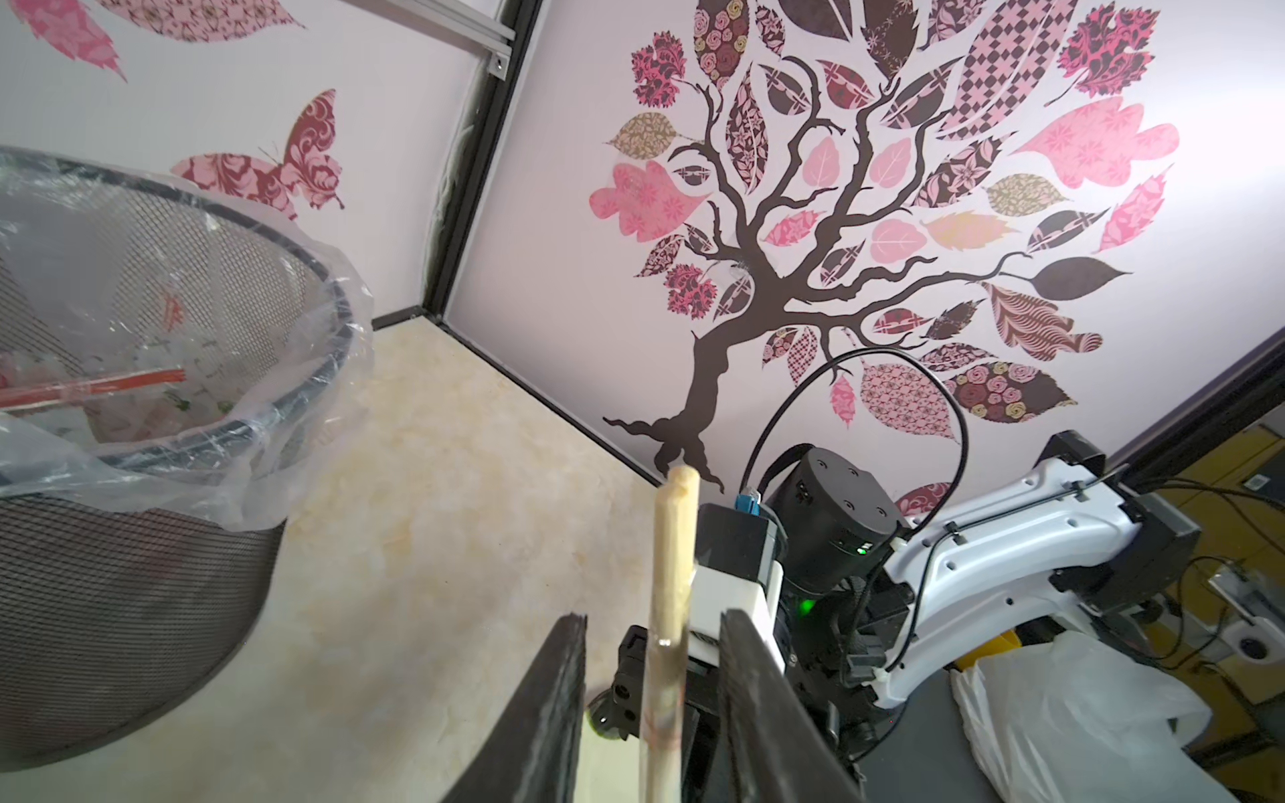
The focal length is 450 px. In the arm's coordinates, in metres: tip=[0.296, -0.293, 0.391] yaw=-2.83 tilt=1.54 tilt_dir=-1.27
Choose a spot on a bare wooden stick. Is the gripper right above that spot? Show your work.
Bare wooden stick: at (675, 528)
Where the gripper would land: (647, 639)
Offset right in the image ≈ -0.006 m, after correcting for the viewing angle (in raw pixels, the point is right of the landing spot)
Offset up in the image ≈ 0.005 m
Image right, in the arm's axes = (cos(yaw), sin(yaw)) = (cos(-2.83), sin(-2.83)) = (-0.952, -0.307)
Image up, in the arm's axes = (-sin(yaw), cos(yaw)) = (0.307, -0.952)
Move = offset right × image right + offset up × image up = -0.006 × (-0.952, -0.307) + 0.005 × (0.307, -0.952) = (0.007, -0.003) m
Target = tip + move = (0.296, -0.293) + (0.007, -0.003) = (0.303, -0.296) m
Length of the move = √(0.007² + (-0.003)²) = 0.008 m
Lined up (within 0.02 m)? 0.008 < 0.02, so yes
